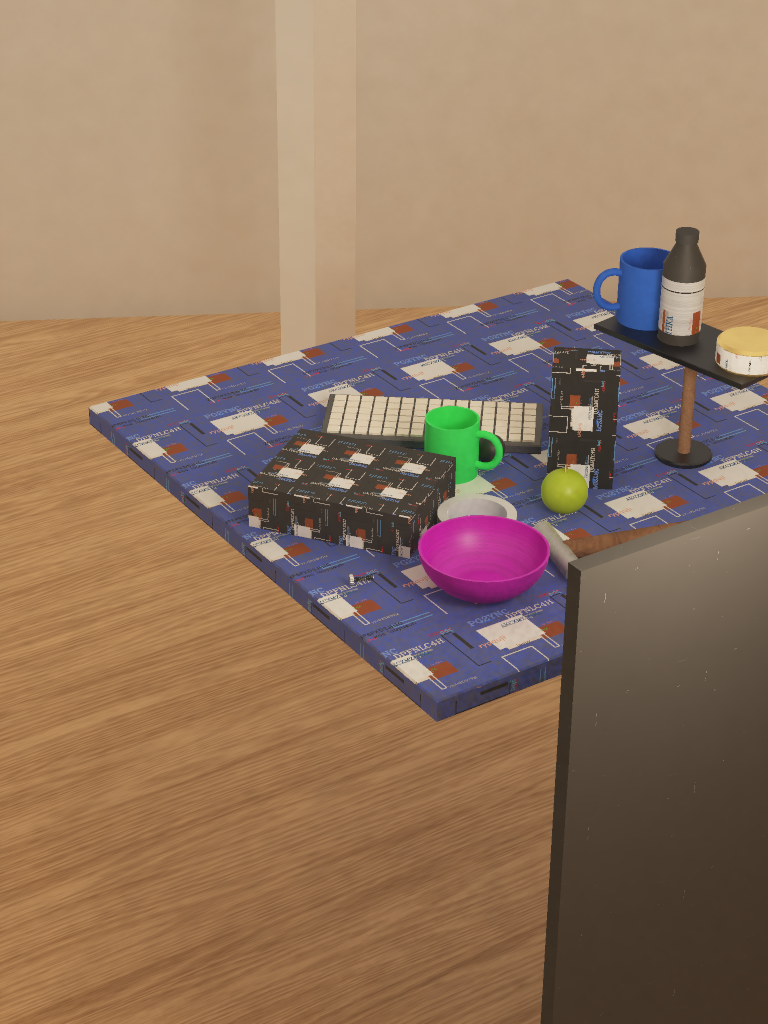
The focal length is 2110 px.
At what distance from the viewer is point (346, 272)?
13.088 feet

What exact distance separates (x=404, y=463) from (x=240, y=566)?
1.325 meters

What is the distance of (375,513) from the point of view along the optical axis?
2600mm

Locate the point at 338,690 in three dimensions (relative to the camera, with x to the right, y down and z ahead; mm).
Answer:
(-78, 307, 3629)

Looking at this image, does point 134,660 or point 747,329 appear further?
point 134,660

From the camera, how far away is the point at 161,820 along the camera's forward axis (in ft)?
10.867

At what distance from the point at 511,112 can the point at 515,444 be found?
2.130m

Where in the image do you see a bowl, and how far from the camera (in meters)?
(483,557), 2.596 meters

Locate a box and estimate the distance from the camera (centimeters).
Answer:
(352, 492), 263.7 centimeters

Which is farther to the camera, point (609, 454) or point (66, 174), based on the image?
point (66, 174)

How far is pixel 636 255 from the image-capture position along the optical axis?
9.270 ft

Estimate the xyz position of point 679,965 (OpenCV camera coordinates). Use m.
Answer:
(0.334, 0.513, 2.390)

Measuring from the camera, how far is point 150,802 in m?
3.352

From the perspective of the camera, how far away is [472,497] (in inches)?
106.34

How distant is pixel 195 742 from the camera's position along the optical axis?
3494 millimetres

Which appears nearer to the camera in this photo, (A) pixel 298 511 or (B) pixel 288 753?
(A) pixel 298 511

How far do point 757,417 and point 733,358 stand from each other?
0.995 ft

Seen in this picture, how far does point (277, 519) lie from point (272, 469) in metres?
0.071

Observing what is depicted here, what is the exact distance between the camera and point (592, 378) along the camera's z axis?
8.844 ft
